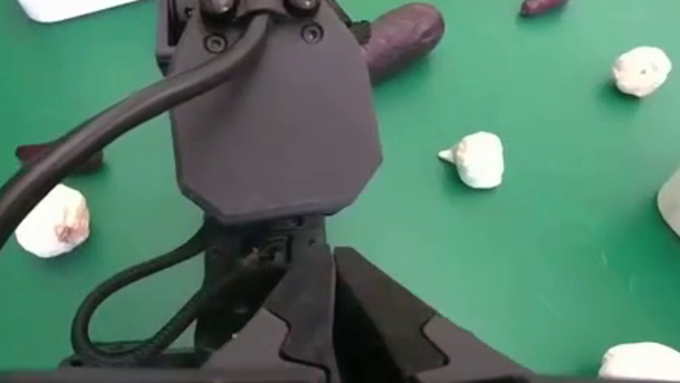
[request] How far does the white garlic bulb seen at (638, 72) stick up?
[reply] about 3.0 cm
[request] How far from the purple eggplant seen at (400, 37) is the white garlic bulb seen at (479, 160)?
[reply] about 10.5 cm
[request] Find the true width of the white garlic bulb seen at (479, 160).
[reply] about 3.3 cm
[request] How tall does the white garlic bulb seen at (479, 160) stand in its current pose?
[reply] about 2.8 cm
